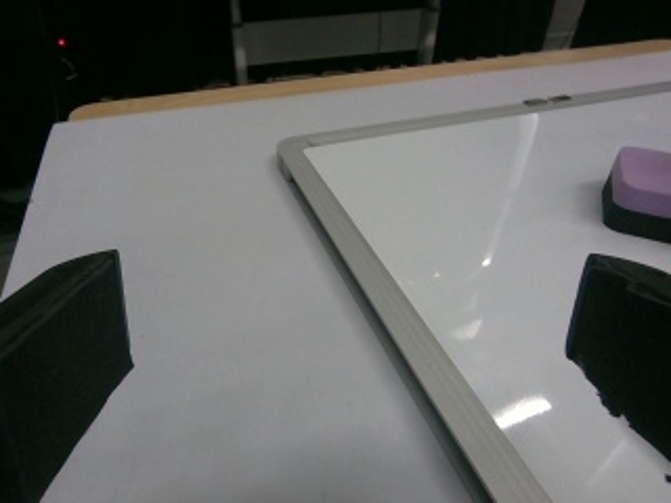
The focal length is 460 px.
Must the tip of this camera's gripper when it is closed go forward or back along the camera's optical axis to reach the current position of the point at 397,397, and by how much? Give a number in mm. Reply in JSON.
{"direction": "forward", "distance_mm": 65}

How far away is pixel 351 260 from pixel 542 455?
11.4 cm

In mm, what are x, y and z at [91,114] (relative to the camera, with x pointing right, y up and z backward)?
(-248, 140, -444)

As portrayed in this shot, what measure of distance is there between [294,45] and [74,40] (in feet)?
2.626

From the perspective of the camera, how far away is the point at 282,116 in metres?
0.389

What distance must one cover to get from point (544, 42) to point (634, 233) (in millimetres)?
2264

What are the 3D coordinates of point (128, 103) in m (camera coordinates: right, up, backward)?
(-0.217, 0.155, -0.463)

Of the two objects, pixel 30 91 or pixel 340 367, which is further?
pixel 30 91

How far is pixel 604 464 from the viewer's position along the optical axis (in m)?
0.157

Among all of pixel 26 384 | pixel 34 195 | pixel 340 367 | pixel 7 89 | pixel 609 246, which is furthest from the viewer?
pixel 7 89

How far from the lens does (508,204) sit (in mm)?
275

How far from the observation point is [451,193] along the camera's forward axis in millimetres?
282

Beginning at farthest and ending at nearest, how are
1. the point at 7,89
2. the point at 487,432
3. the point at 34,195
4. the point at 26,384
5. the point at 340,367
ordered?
the point at 7,89, the point at 34,195, the point at 340,367, the point at 487,432, the point at 26,384

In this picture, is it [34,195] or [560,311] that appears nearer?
[560,311]

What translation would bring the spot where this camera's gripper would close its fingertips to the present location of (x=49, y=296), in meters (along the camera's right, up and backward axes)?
(-0.046, 0.001, 0.047)

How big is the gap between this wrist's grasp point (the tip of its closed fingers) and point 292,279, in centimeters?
12.0

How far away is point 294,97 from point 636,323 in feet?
1.285

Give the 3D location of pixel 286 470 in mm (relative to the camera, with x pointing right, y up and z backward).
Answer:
(-17, -76, -156)

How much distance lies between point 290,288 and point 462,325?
0.083 meters

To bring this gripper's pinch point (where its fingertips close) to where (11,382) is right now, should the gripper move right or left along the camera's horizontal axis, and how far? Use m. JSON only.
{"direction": "left", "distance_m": 0.043}

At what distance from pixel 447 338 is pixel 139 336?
0.136 m

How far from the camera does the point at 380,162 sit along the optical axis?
1.015 ft

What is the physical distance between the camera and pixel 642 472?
15.5cm

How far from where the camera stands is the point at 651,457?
0.523ft

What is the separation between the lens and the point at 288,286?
22.7cm

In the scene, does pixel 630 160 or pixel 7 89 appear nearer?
pixel 630 160

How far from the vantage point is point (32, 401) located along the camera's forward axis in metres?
0.059
